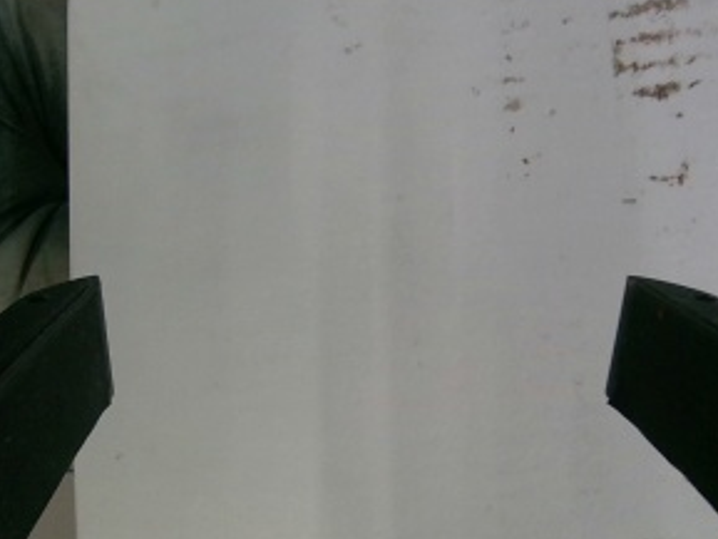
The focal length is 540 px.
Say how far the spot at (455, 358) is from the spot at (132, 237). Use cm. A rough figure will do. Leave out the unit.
14
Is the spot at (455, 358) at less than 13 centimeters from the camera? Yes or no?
no
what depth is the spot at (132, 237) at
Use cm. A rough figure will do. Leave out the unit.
21
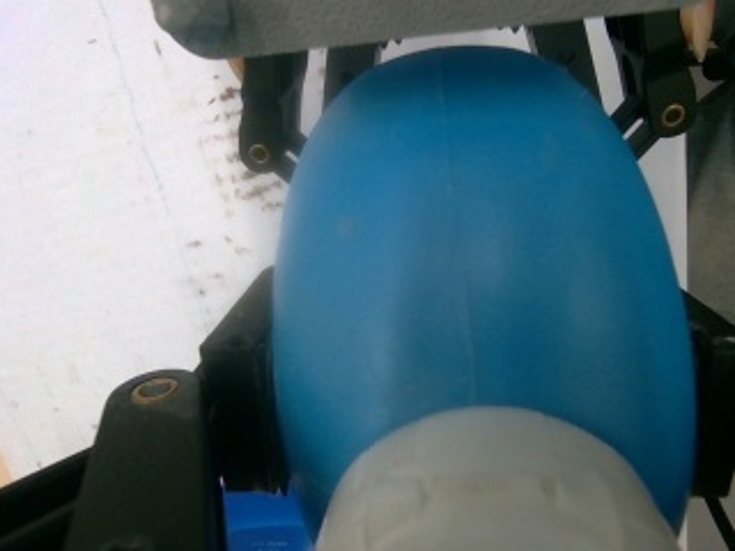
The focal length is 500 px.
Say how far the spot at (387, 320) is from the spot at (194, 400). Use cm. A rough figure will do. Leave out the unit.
3
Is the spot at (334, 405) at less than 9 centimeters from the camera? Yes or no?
yes
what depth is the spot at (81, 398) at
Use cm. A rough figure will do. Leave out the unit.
38
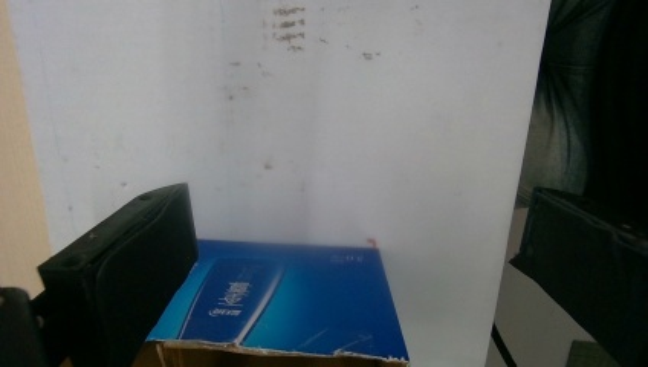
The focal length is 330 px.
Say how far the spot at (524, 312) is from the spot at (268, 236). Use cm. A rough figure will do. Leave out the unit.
109
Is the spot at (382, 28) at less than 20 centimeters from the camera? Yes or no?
no
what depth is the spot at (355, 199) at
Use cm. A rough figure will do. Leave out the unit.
34
